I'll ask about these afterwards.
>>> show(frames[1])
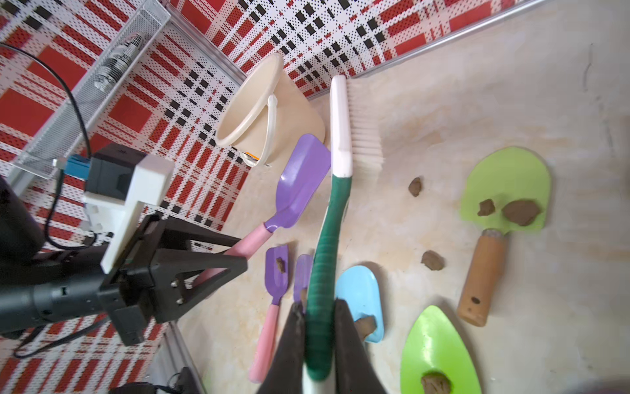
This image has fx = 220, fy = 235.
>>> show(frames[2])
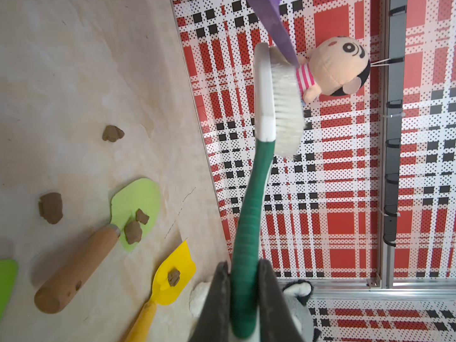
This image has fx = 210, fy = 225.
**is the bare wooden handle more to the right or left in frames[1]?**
right

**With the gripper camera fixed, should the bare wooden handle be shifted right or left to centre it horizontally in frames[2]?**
right

